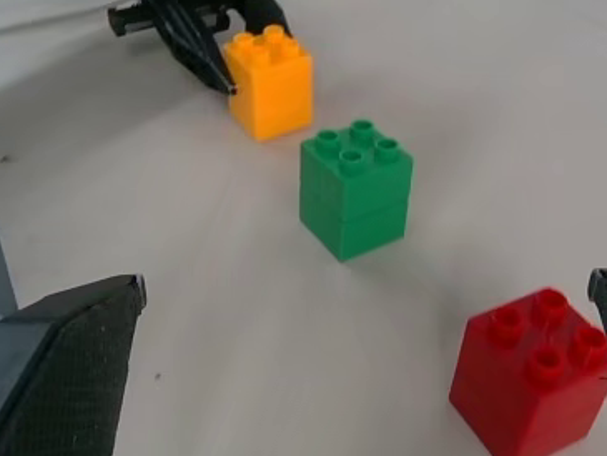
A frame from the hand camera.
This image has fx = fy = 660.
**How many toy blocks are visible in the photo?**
There are three toy blocks visible.

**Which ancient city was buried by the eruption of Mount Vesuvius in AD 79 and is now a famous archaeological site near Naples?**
Pompeii

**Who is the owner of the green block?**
Cannot be determined from the photo.

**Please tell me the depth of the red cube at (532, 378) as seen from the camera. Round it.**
16 centimetres

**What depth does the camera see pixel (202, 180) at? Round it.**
30 centimetres

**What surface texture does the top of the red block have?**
The top of the red block is covered with raised, round studs.

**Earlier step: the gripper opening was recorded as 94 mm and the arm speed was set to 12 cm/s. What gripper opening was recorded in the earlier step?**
94 mm

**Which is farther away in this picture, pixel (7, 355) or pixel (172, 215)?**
pixel (172, 215)

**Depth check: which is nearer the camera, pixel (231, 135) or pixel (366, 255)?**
pixel (366, 255)

